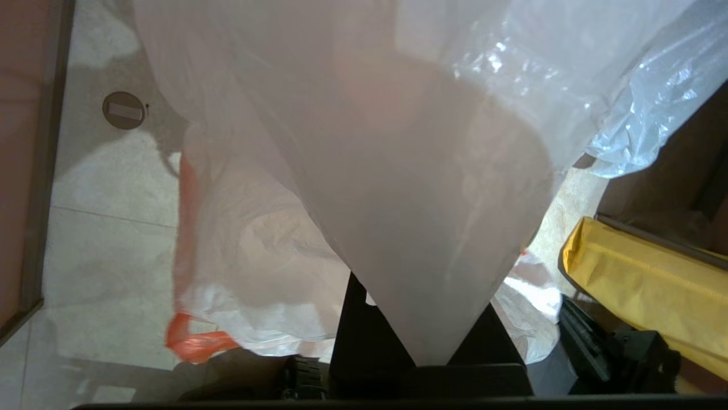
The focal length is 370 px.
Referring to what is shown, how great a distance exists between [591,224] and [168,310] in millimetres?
954

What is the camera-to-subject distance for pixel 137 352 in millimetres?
725

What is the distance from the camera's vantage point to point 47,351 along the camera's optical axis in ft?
2.223

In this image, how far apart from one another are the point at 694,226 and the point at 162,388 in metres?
1.231

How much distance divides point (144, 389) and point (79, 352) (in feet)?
0.461

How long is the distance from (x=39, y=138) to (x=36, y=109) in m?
0.043

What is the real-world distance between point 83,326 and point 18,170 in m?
0.328

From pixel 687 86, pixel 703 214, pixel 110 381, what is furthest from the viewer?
pixel 703 214

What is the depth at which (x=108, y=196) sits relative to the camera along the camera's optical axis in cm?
63.6

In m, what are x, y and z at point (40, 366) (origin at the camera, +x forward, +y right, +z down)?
(0.681, -0.587, 0.285)

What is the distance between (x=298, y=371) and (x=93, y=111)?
58.5cm

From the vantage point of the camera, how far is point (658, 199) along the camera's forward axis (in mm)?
935

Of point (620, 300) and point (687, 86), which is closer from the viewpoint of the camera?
point (687, 86)

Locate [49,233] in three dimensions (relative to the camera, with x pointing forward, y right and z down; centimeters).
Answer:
(60.9, -51.2, 3.7)

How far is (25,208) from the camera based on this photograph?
0.528 meters

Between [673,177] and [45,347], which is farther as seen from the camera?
[673,177]

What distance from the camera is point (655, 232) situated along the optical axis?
83.1 centimetres

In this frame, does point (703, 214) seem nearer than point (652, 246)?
No

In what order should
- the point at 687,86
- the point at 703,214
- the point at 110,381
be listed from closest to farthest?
the point at 687,86 → the point at 110,381 → the point at 703,214

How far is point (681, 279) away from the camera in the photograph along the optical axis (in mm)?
700

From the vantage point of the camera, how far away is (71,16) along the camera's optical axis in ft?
1.803

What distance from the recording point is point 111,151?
2.031 feet

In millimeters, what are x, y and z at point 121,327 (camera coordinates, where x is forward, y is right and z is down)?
(703, -454, 222)
